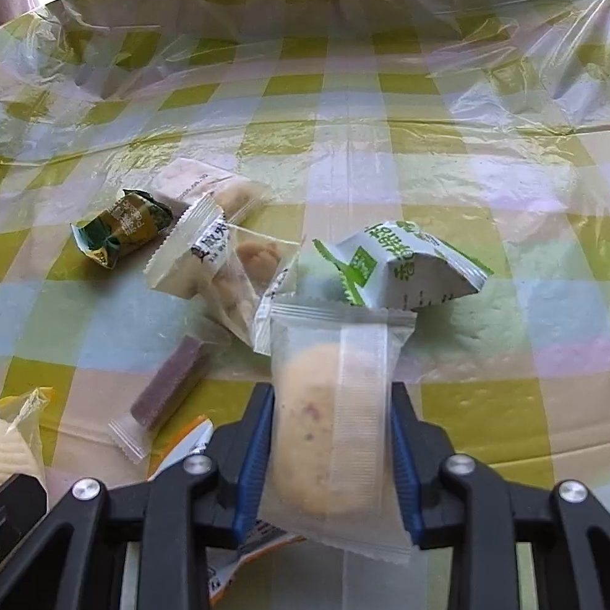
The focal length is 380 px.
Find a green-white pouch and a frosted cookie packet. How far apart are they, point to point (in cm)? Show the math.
Green-white pouch: at (399, 265), depth ≈ 14.8 cm
Frosted cookie packet: at (331, 407), depth ≈ 10.3 cm
Gap in the image plane ≈ 5.1 cm
Depth gap = 14.8 - 10.3 = 4.5 cm
Total distance = sqrt(gap in the image plane^2 + depth gap^2) = sqrt(5.1^2 + 4.5^2) = 6.8 cm
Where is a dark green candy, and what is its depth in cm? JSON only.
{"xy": [125, 227], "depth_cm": 19.1}
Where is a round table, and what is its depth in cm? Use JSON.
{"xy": [510, 172], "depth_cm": 23.6}
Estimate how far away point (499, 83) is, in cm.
30.8
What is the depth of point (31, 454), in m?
0.107
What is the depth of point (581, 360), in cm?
15.2
